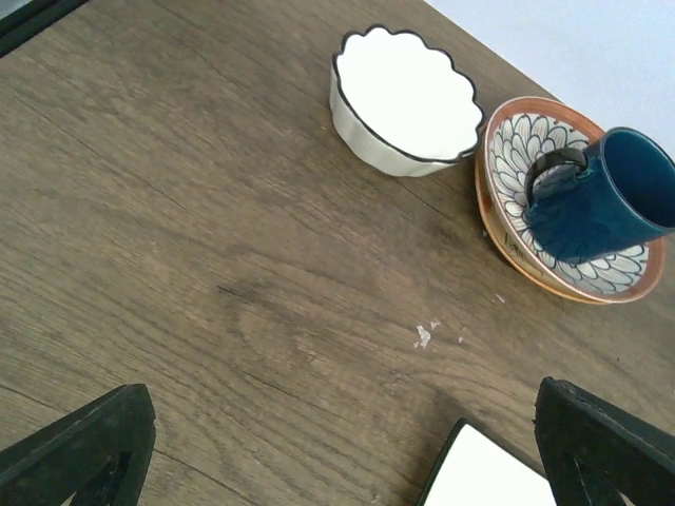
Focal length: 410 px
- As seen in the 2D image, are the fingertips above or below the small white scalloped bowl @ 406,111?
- below
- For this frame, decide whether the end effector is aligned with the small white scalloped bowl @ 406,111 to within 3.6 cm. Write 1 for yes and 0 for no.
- 0
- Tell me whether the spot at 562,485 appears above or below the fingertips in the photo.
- below
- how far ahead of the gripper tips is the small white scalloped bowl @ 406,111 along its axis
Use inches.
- 12.8 in
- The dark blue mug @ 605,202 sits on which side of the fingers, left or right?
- right
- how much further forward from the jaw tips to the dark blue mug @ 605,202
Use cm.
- 21.1 cm
